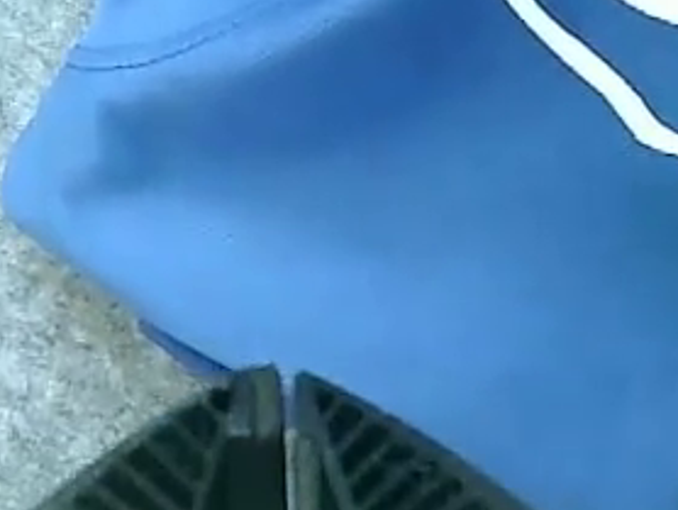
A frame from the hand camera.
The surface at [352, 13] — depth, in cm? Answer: ~17.9 centimetres.
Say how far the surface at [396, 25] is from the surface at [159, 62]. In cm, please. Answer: ~4.6 centimetres.
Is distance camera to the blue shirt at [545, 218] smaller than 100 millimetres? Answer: Nope.
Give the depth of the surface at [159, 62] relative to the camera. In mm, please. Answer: ~198 millimetres.
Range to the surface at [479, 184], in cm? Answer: ~19.6 centimetres.
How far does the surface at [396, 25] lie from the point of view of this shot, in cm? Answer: ~17.9 centimetres.
